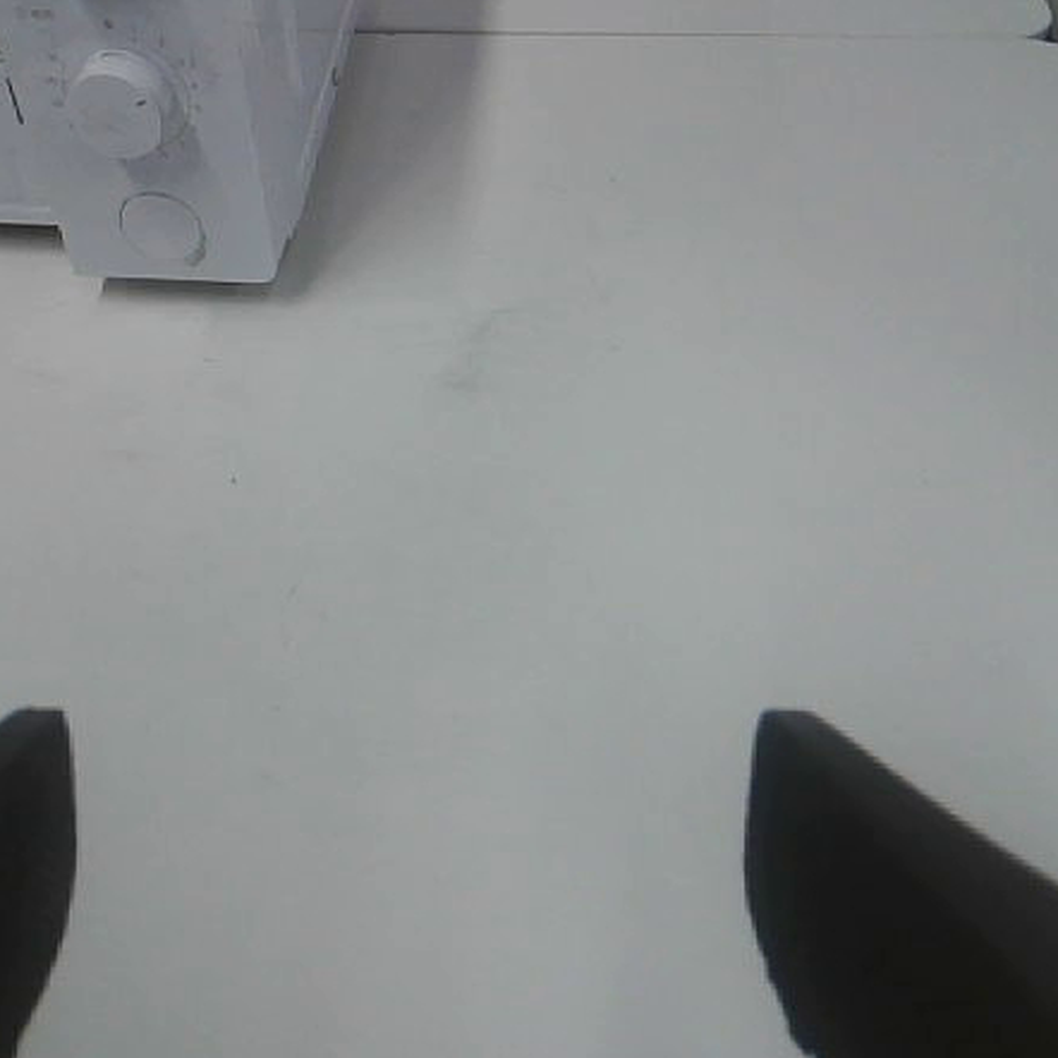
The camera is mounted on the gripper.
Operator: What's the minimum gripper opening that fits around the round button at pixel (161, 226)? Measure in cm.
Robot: Something like 3.6 centimetres.
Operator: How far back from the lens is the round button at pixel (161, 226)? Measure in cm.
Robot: About 50.7 centimetres from the camera.
